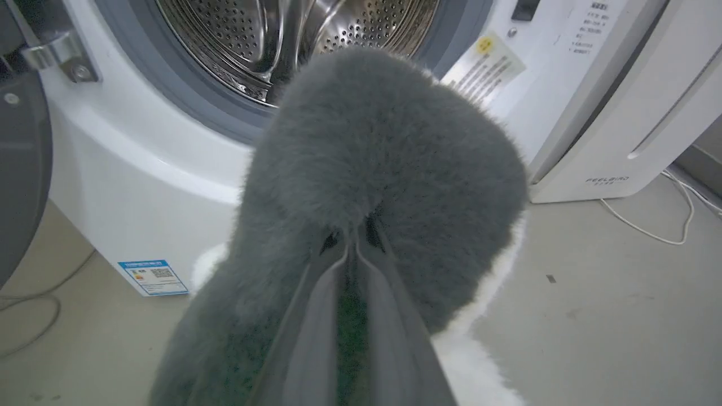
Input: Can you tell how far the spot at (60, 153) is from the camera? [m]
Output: roughly 0.267 metres
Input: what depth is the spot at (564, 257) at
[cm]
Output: roughly 65.6 centimetres
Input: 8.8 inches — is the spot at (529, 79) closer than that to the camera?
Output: no
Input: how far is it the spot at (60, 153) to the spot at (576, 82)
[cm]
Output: roughly 55.8 centimetres
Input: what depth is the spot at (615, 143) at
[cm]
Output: roughly 61.2 centimetres
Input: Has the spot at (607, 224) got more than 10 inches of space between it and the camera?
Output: yes
